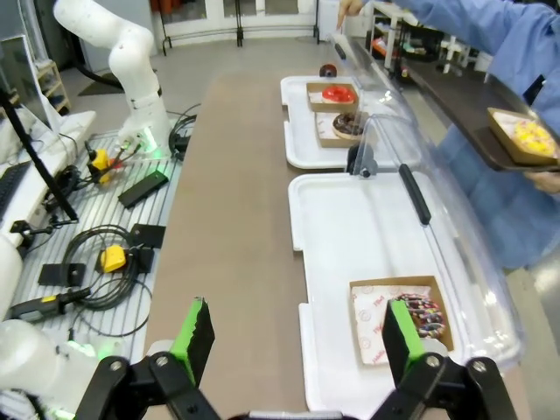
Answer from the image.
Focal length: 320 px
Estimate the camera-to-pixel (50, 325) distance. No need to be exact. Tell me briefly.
Pixel (50, 325) sits about 57cm away.
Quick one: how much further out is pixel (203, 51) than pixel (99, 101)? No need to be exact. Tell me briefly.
It's 65cm farther away.
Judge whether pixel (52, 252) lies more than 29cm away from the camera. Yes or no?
yes
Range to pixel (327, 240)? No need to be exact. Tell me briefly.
It's 55cm away.
